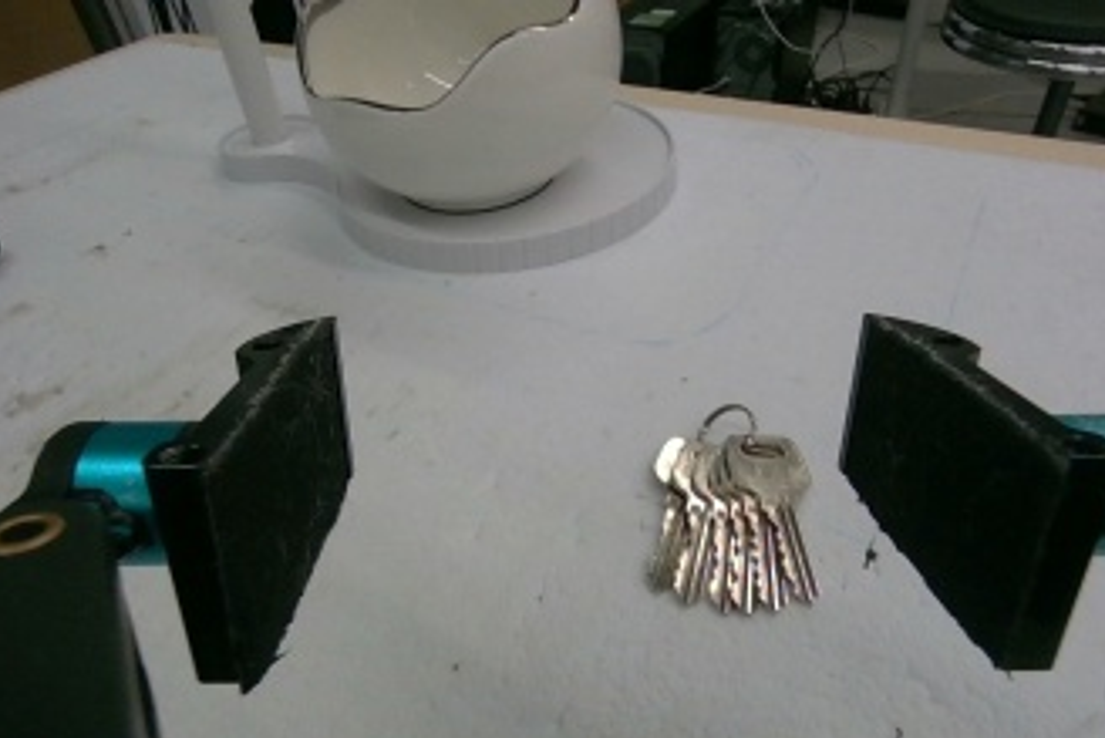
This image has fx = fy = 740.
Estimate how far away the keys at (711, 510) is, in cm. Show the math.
Actual size ~ 3.5 cm
Edges: (664, 515), (795, 503)
Size in pixels = sqrt((795 - 664)**2 + (515 - 503)**2) = 132 px
Distance from the camera = focal length * actual size / size in pixels = 740 * 3.5 / 132 = 19.6 cm
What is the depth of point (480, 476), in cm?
22.2
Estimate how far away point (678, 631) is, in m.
0.18
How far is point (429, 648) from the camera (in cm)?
18.2
